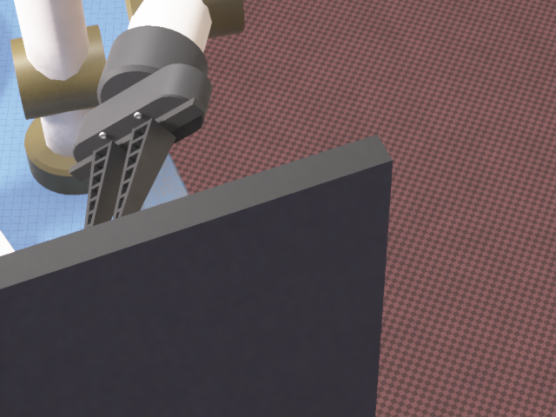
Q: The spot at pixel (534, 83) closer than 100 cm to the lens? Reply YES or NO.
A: NO
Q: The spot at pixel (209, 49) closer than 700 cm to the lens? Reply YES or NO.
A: YES
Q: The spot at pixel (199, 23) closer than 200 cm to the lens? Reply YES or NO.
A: YES
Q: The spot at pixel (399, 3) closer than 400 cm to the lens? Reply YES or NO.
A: YES
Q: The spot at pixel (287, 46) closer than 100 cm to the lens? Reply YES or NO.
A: NO
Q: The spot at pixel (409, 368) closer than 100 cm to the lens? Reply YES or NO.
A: NO
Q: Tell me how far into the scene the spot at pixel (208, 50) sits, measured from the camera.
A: 271 cm
